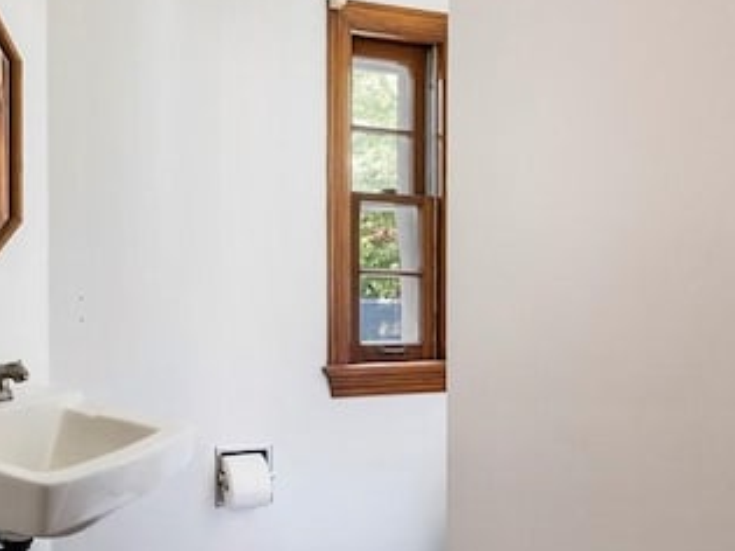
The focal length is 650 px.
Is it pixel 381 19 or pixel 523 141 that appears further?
pixel 381 19

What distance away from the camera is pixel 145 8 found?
1661 millimetres

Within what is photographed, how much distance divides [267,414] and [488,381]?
3.82 feet

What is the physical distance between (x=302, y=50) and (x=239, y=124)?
30cm

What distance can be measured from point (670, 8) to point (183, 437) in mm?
1024

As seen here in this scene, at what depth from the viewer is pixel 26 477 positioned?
2.95ft

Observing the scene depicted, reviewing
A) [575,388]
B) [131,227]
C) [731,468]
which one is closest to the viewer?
[731,468]

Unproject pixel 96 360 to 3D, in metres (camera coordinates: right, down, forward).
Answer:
(-0.69, 0.22, 1.55)

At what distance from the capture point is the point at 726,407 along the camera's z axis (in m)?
0.56

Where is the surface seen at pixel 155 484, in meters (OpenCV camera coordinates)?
(-0.40, 0.39, 1.15)

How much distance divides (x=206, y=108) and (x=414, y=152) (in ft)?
2.36

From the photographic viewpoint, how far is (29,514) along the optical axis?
2.95 feet

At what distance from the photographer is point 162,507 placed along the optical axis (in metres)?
1.63

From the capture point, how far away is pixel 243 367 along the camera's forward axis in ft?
5.83

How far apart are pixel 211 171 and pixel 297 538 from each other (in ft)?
3.50

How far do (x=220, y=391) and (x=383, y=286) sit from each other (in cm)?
64

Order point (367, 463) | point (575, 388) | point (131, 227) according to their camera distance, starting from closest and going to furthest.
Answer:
point (575, 388) < point (131, 227) < point (367, 463)

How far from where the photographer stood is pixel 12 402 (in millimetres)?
1228

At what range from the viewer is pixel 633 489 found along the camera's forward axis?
0.62 metres

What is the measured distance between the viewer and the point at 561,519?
675mm

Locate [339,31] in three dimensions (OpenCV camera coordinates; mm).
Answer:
(-99, -701, 1967)

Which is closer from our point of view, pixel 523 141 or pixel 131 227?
pixel 523 141

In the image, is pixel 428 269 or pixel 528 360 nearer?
pixel 528 360
